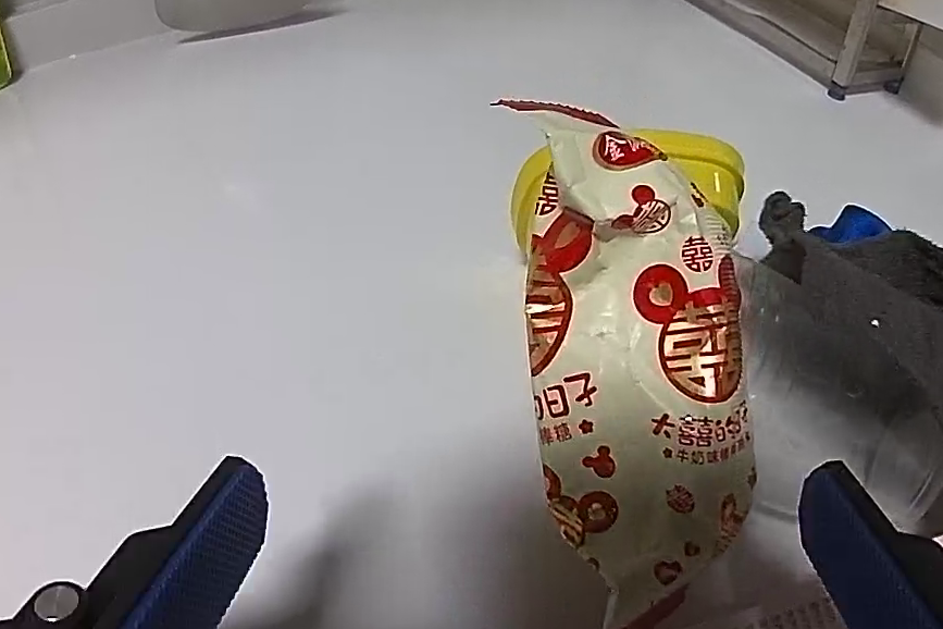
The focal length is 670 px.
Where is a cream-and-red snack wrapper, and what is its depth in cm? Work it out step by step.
Pixel: (633, 298)
Endpoints: (532, 387), (743, 365)
Size in pixels = √((743 - 532)² + (387 - 365)²) = 212 px
Physical size ≈ 4.2 cm
Depth = focal length · physical size / size in pixels = 670 · 4.2 / 212 = 13.3 cm
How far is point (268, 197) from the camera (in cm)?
25.0
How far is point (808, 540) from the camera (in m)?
0.11
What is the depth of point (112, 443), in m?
0.16
